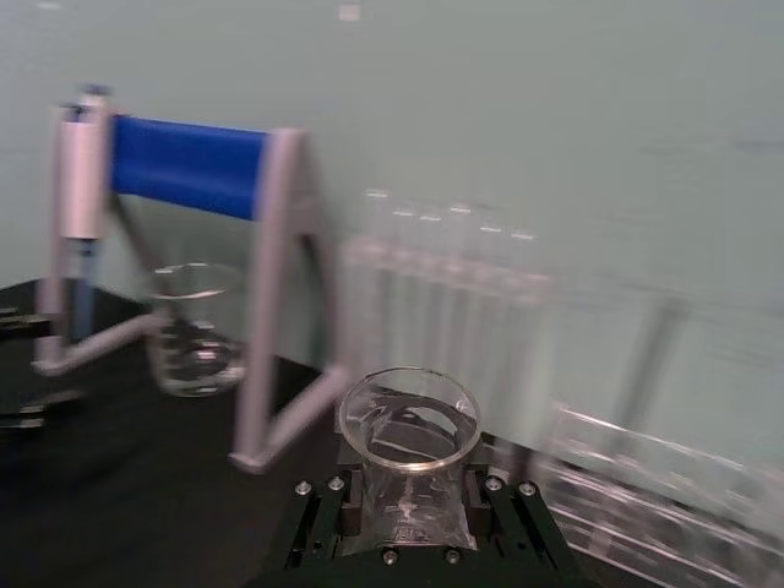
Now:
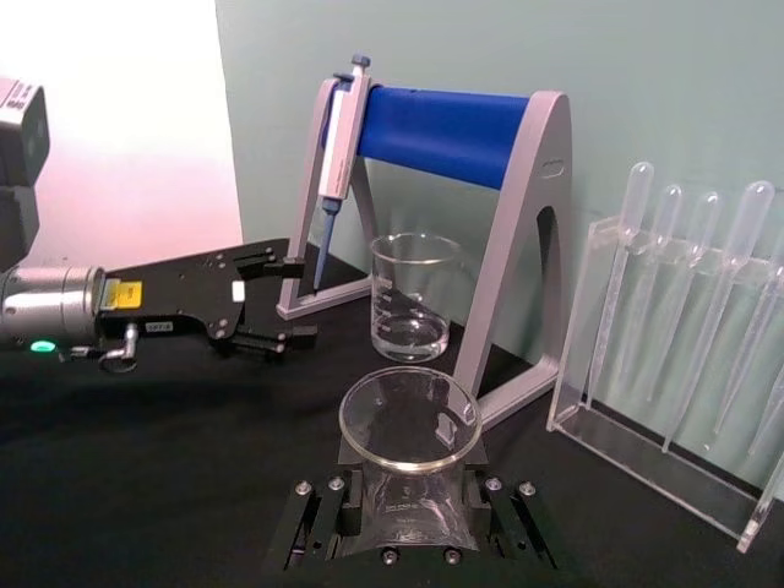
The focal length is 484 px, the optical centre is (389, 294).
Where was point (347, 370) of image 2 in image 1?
[133, 420]
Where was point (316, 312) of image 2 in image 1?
[92, 361]
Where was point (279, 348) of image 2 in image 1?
[33, 422]
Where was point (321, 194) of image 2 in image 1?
[70, 235]
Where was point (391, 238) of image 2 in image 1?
[169, 270]
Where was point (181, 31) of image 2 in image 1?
out of view
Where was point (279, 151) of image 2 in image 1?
[17, 179]
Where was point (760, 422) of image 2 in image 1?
[500, 388]
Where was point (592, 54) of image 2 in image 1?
[329, 90]
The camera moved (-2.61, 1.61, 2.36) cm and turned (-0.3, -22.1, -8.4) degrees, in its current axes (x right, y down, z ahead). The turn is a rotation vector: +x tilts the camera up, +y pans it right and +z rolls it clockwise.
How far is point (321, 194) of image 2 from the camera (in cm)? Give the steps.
In image 1: (70, 235)
Lens distortion: small
With the camera's turn undone = (70, 235) rotated by (0.3, 22.1, 8.4) degrees = (302, 214)
Parallax in y = 214 - 194 = 20 px
Pixels from centre = 214 - 294 = -80 px
Depth = (focal length * move down - pixels from centre * move ahead) / parallax = (484 * 1.61 - (-80) * 2.36) / 20 = (779.24 - (-188.8)) / 20 = 968.04 / 20 = 48.4 cm
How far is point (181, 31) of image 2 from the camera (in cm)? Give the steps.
In image 1: out of view, so can't triangulate
Depth by eye ≈ 85.1 cm
